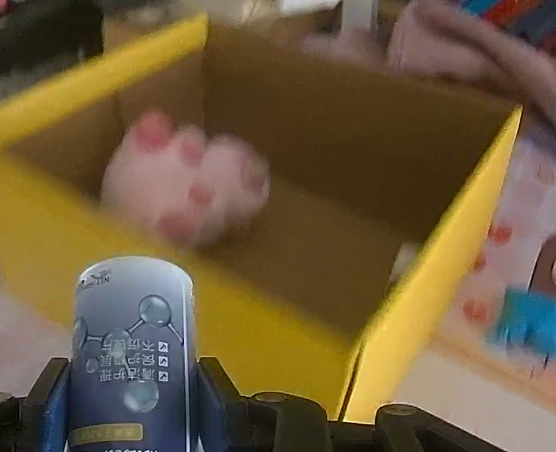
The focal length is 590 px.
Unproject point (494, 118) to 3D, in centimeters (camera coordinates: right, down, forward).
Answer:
(12.9, -6.1, 32.5)

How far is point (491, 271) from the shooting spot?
390mm

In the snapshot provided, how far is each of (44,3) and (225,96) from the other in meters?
0.42

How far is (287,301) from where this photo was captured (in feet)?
1.17

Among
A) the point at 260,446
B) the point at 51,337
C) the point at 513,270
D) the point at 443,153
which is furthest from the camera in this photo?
the point at 513,270

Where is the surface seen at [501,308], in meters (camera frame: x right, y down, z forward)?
(0.144, 0.050, 0.353)

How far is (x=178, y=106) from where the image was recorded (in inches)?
16.66

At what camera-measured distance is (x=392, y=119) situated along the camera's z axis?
368 millimetres

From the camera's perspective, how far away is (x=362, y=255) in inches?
15.44

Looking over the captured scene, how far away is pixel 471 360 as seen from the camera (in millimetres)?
329

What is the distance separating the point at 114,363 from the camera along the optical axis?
119mm

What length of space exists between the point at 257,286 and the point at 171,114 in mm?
146

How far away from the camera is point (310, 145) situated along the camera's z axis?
419 millimetres

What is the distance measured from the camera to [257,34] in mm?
396

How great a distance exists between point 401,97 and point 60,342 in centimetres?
25.2

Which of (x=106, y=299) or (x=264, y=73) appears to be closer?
(x=106, y=299)

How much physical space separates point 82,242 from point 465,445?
0.20 meters

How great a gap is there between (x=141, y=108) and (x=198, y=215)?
0.330 feet

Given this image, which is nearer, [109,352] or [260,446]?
[260,446]

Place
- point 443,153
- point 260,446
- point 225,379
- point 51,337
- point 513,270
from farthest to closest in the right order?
point 513,270, point 443,153, point 51,337, point 225,379, point 260,446

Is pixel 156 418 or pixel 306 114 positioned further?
pixel 306 114

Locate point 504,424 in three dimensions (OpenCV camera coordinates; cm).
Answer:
(13.0, 10.5, 29.6)

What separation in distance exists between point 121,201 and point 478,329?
231 millimetres
